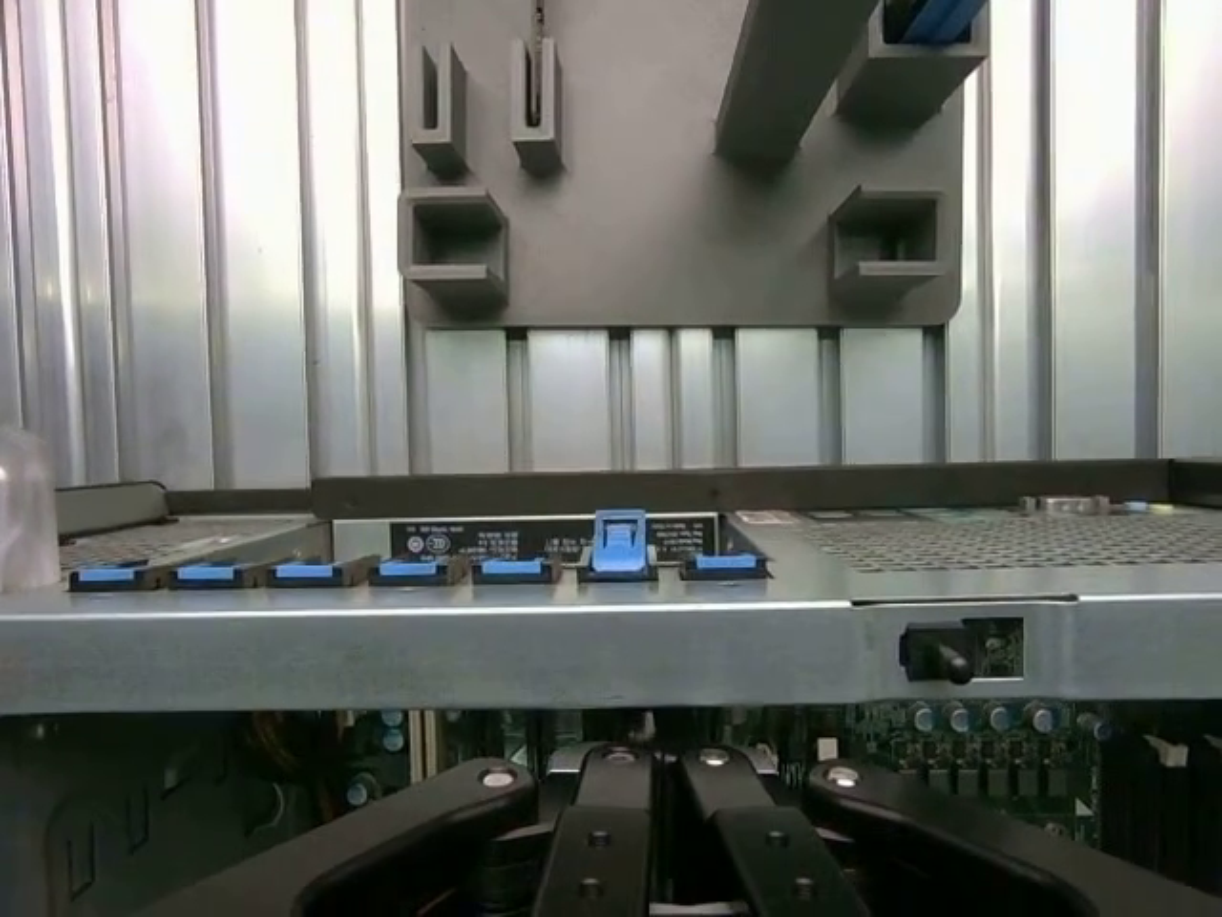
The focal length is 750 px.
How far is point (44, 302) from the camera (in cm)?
30.3
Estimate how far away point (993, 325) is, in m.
0.28
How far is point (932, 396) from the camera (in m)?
0.29
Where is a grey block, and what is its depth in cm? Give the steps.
Pixel: (537, 142)
Endpoints: (512, 107), (562, 107)
Size in the image = 562 - 512 = 50 px
True size ≈ 1.8 cm
Depth = focal length × true size / size in the image = 750 × 1.8 / 50 = 27.0 cm
